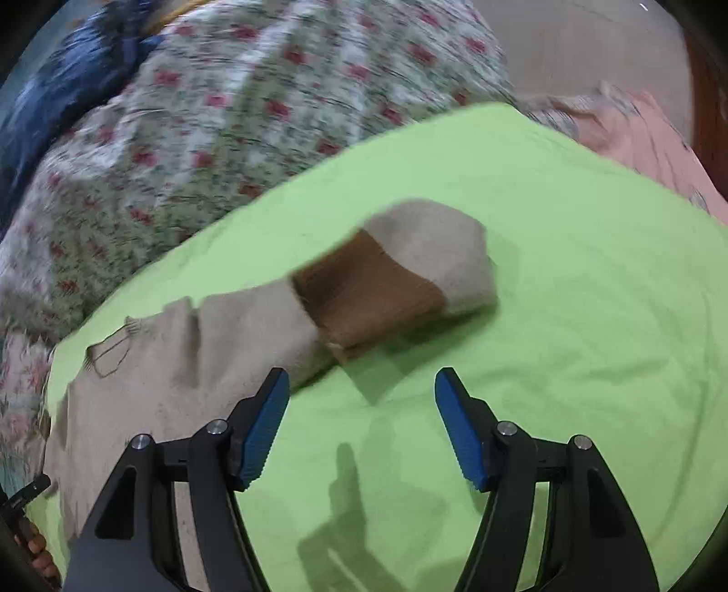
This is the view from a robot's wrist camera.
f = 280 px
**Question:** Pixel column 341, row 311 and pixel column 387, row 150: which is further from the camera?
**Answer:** It's pixel column 387, row 150.

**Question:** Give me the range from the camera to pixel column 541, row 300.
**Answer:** Roughly 18cm from the viewpoint.

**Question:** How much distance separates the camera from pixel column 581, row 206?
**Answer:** Roughly 21cm.

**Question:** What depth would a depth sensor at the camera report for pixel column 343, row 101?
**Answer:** It's about 36cm away.

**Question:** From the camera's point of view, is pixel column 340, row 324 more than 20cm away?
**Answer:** no

